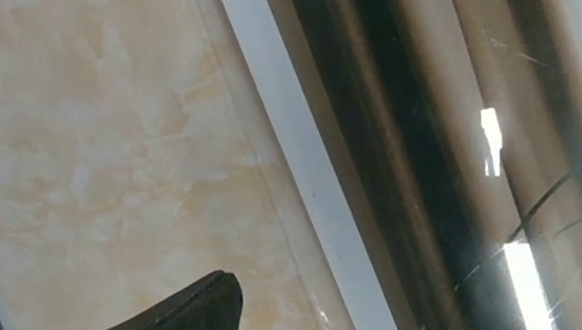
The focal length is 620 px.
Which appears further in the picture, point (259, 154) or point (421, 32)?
point (259, 154)

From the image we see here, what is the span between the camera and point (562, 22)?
222 millimetres

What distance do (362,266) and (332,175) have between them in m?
0.040

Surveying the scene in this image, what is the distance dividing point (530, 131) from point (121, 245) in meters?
0.179

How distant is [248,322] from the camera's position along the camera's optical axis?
10.77 inches

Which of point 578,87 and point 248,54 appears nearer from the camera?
point 578,87

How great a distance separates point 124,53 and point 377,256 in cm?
13.2

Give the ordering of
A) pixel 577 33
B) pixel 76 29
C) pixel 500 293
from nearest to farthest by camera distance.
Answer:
pixel 577 33 < pixel 500 293 < pixel 76 29

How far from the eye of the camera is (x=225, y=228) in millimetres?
269

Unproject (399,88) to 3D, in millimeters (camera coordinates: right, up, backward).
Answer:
(43, 30, -242)

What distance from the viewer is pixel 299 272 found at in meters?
0.264

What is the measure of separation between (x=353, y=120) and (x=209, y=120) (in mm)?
59

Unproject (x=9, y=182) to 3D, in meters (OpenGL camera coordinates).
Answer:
(-0.118, -0.008, -0.291)

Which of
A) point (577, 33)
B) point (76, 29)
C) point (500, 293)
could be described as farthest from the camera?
point (76, 29)

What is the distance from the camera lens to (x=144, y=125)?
27.2 centimetres

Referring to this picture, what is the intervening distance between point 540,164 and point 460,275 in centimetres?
5.6

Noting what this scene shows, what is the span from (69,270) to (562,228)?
21.4 centimetres

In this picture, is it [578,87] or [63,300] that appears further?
[63,300]

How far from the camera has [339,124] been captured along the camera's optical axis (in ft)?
0.820

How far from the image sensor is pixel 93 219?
0.284 m

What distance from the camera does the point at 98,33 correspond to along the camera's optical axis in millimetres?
271

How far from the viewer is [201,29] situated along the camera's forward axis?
0.851ft

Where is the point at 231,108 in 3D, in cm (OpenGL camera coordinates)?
(-2.3, 2.2, -26.1)
